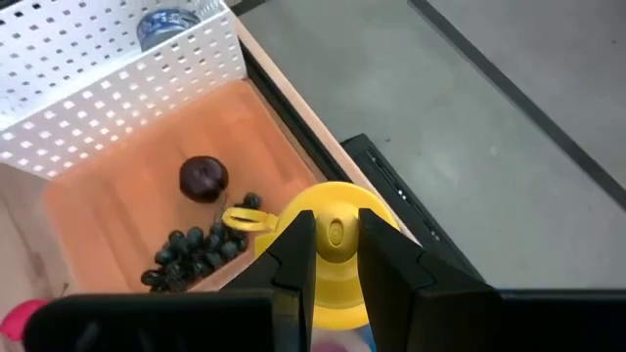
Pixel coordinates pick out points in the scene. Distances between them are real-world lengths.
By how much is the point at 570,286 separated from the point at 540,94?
2.768 feet

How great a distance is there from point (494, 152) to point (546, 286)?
0.558 metres

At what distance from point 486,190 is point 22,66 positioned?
143.0 cm

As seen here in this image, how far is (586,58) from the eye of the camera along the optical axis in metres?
1.530

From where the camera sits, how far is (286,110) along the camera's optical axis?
0.433 meters

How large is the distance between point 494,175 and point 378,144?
0.503 meters

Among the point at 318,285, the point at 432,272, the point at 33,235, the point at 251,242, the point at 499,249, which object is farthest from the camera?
the point at 499,249

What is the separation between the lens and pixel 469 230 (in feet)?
4.099

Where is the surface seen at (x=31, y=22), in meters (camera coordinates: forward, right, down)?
(0.361, -0.320, -0.174)

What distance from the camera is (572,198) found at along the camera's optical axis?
4.275 ft

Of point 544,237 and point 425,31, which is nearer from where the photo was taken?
point 544,237

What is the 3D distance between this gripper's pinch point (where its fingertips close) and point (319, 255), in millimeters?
12

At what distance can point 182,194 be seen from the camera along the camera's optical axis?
1.321ft

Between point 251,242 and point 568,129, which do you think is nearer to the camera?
point 251,242

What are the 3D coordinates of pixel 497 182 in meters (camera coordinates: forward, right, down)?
(1.316, 0.775, 0.034)

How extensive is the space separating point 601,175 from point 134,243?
1.736 m

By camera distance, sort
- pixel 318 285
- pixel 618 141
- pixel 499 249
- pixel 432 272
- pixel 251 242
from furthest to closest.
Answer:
1. pixel 618 141
2. pixel 499 249
3. pixel 251 242
4. pixel 318 285
5. pixel 432 272

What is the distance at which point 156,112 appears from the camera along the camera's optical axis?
1.310 ft

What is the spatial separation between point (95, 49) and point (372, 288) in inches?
19.92

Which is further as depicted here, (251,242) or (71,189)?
(71,189)

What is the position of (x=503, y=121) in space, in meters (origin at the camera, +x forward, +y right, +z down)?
(1.410, 0.857, -0.234)

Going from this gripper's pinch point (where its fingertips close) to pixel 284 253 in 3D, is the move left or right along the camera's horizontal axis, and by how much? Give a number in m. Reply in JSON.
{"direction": "left", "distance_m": 0.017}

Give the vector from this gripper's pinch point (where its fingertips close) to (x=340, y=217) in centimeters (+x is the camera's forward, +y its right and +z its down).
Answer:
(0.0, 0.0, -0.4)

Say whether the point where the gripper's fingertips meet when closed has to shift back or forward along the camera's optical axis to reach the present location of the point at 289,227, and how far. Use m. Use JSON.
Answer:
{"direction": "back", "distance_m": 0.020}

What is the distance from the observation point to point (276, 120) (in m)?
0.438

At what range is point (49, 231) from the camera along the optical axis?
15.18 inches

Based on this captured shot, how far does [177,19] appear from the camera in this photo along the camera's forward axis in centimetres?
38.7
